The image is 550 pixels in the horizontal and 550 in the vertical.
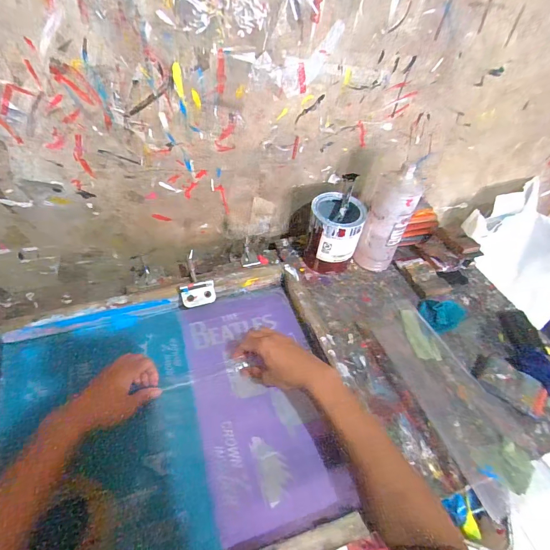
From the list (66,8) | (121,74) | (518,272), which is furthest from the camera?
(518,272)

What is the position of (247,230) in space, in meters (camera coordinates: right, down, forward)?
(-0.062, -0.098, 0.769)

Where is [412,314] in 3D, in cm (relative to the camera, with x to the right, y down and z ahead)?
(26.7, 7.7, 67.3)

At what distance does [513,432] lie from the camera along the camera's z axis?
0.533 m

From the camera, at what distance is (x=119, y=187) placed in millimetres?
622

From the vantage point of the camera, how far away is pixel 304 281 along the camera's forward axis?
73.0 cm

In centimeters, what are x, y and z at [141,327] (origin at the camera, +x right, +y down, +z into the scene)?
(-24.0, 9.5, 62.3)

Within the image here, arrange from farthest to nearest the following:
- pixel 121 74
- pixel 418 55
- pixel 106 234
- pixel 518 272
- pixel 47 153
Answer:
1. pixel 518 272
2. pixel 106 234
3. pixel 418 55
4. pixel 47 153
5. pixel 121 74

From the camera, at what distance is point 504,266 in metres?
1.084

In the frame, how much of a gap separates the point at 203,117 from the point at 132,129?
0.374 ft

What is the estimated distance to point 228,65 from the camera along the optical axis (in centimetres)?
52.3

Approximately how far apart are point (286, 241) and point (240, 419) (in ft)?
1.310

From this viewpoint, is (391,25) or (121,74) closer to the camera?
(121,74)

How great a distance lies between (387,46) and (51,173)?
589 millimetres

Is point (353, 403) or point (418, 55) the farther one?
point (418, 55)

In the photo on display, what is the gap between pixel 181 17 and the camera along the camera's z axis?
1.518ft

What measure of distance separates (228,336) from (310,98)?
0.441 metres

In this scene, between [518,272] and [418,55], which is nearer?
[418,55]

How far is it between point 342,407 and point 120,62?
56.3 cm

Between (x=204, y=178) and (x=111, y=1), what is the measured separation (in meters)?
0.279

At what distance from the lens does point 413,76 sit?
626 millimetres

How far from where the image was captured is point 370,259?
743 millimetres

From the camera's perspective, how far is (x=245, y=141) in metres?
0.627
